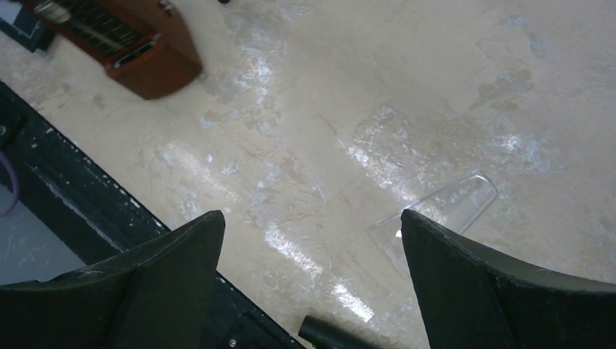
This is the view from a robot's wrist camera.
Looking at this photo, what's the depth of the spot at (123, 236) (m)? 0.419 metres or so.
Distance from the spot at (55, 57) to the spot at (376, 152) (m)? That's roughly 0.469 metres.
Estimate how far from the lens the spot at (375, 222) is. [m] 0.374 metres or so.
